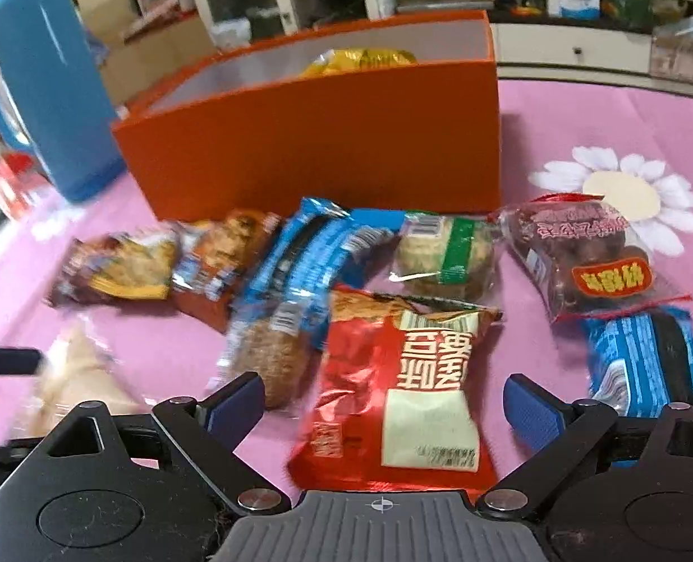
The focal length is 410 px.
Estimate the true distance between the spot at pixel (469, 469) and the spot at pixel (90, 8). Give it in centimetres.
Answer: Between the spot at pixel (469, 469) and the spot at pixel (90, 8), the distance is 259.6 cm.
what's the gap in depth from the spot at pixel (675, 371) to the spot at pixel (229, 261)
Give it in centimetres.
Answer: The front-to-back separation from the spot at pixel (675, 371) back to the spot at pixel (229, 261) is 11.7 cm.
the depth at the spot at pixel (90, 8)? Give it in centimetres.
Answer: The estimated depth of the spot at pixel (90, 8) from the camera is 160.1 cm.
